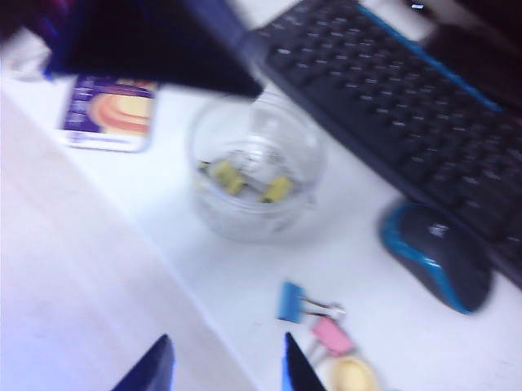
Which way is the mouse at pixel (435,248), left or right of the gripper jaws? Right, no doubt.
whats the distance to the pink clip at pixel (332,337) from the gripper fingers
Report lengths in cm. My estimate: 18.7 centimeters.
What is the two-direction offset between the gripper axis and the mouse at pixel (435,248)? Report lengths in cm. In gripper coordinates, pointing the fingers straight at the mouse at pixel (435,248) calls for a shift of 13.3 centimeters to the right and 9.8 centimeters down.
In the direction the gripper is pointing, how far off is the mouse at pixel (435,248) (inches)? 6.2 inches ahead.
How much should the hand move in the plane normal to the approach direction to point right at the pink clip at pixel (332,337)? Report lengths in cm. The gripper should go 5.4 centimeters to the right and 14.2 centimeters down.
